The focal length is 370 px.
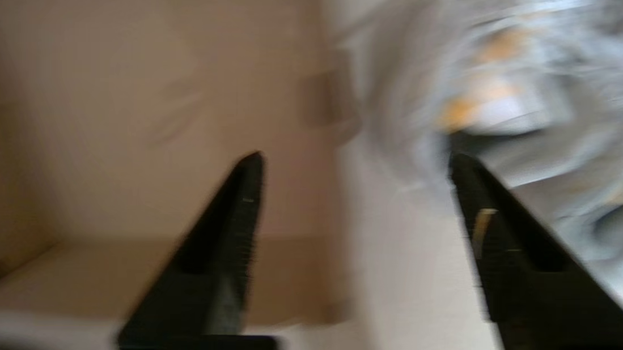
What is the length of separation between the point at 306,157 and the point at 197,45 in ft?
0.421

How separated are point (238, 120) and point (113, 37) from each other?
12.5 centimetres

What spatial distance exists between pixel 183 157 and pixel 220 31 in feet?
0.384

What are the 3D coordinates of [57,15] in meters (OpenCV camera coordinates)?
(-0.214, -0.135, 0.314)

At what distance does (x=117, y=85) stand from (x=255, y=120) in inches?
5.05

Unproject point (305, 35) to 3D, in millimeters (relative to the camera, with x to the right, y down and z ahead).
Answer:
(-5, -107, 279)

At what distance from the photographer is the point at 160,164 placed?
0.347 m

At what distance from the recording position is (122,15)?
0.305m

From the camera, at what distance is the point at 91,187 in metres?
0.369

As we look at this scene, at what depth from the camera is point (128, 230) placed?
14.94 inches

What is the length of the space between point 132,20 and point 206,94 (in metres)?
0.083

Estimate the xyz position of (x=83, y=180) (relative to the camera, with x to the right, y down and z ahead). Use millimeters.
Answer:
(-224, 5, 368)

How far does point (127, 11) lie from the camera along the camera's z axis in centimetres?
30.2

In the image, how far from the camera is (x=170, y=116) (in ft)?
1.079

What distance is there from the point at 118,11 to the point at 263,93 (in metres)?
0.135

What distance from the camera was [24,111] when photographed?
351mm

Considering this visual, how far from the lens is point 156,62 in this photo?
314 mm

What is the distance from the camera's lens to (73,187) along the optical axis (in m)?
0.372
